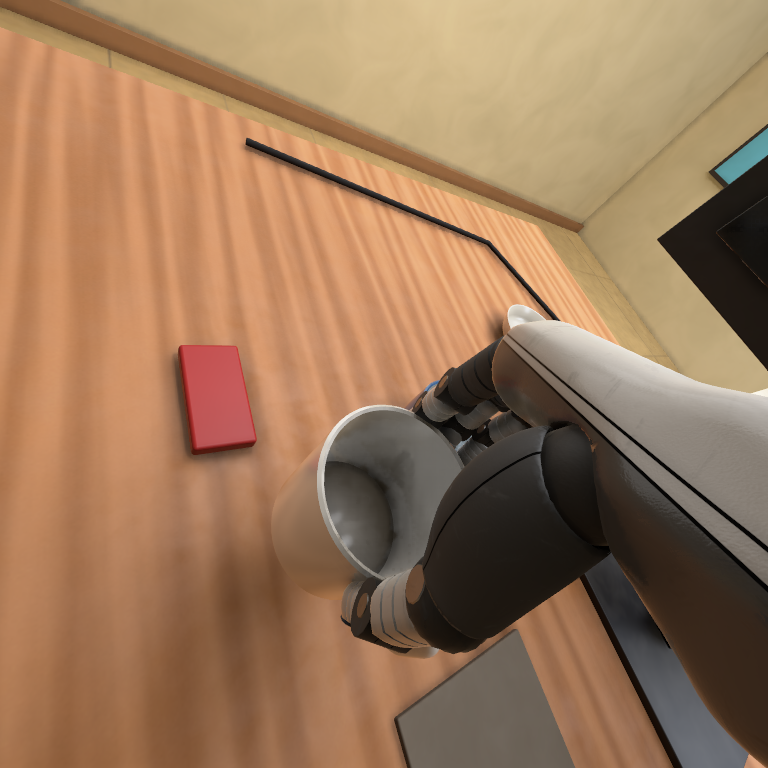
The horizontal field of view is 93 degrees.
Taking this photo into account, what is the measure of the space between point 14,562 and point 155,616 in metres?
0.103

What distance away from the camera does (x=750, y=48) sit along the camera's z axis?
9.870 feet

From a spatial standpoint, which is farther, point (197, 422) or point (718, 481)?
point (197, 422)

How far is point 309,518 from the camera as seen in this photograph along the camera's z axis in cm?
19.9

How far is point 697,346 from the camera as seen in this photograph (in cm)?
356.1

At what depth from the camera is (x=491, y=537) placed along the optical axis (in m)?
0.099

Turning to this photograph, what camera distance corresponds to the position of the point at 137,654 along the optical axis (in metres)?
0.266

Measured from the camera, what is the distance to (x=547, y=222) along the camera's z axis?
401.9 cm

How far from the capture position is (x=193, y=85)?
1.953 m

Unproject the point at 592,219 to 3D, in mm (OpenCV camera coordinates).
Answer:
(2444, -1928, 4276)

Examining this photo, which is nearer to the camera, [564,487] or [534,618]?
[564,487]

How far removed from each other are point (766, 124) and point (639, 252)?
1.251m

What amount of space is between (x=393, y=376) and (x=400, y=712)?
37.6cm

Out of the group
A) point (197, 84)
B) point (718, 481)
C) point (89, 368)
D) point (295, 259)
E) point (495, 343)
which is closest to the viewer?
point (718, 481)

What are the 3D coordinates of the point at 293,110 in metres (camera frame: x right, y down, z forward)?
(-0.556, -1.680, 2.242)

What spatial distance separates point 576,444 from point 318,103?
288.5 centimetres

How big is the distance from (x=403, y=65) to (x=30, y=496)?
290.8 centimetres

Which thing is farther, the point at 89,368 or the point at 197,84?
the point at 197,84

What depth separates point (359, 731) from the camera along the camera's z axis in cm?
30.9

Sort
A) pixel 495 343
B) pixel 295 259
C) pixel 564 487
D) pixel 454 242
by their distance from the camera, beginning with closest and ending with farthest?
pixel 564 487 → pixel 495 343 → pixel 295 259 → pixel 454 242

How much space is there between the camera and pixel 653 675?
0.488 m

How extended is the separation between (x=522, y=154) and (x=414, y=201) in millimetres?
3007

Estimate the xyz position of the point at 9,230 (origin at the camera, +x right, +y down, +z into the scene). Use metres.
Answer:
(-0.382, -0.157, 0.373)
